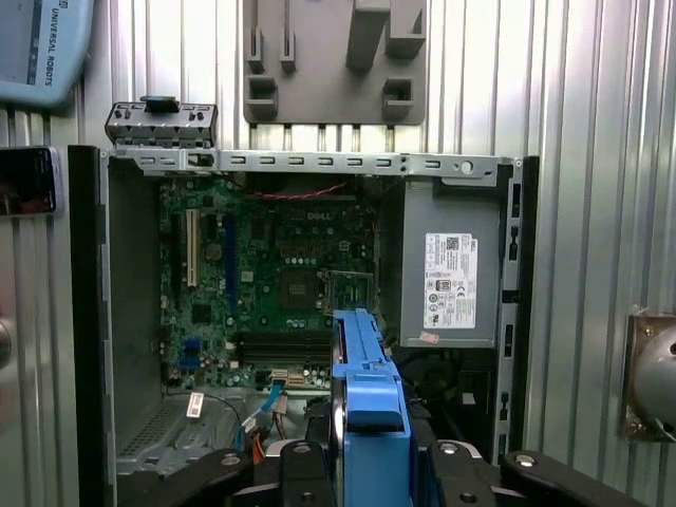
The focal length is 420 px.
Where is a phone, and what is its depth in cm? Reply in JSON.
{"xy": [29, 169], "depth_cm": 46.9}
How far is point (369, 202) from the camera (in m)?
0.471
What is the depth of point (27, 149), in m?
0.466
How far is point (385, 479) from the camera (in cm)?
12.9
